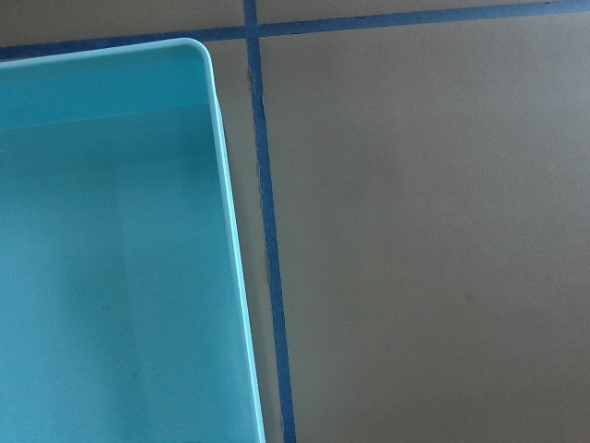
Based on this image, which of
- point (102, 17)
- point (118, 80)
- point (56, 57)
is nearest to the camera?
point (56, 57)

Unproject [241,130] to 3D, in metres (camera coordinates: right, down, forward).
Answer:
(-0.044, -0.073, 0.348)

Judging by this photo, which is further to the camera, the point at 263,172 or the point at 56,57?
the point at 263,172

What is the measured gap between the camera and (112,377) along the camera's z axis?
34.7 cm

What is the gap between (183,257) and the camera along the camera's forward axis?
347 millimetres

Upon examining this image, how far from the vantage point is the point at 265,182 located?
1.149ft

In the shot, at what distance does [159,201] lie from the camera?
0.346m

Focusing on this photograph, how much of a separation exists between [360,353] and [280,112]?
21.0 centimetres

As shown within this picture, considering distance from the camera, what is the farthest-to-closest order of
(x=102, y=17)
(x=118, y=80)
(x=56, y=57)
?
1. (x=102, y=17)
2. (x=118, y=80)
3. (x=56, y=57)

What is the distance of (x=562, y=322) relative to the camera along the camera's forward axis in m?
0.361

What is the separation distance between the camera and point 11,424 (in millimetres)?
344

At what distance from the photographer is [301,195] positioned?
351mm

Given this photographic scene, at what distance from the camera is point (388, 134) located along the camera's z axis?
1.157ft

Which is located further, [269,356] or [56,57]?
[269,356]

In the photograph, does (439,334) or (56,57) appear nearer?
(56,57)

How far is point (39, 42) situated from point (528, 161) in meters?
0.413

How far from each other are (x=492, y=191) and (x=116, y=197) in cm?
31.0

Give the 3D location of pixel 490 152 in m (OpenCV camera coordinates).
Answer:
(0.163, -0.056, 0.356)

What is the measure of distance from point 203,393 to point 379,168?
23.5cm

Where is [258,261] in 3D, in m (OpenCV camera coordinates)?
(-0.031, 0.034, 0.351)

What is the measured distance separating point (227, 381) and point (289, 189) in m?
0.166

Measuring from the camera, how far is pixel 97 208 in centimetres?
34.4

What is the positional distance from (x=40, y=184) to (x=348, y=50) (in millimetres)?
273
